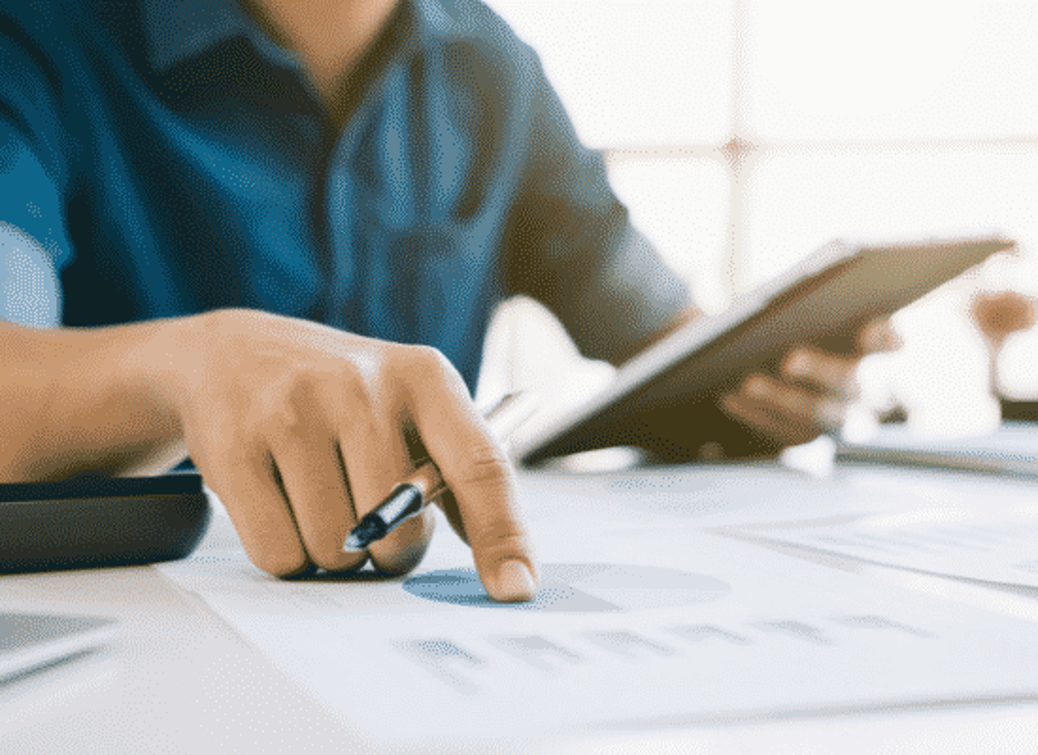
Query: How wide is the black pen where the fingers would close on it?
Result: approximately 1.1 cm
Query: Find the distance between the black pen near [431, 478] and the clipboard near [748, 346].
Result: approximately 40.4 cm
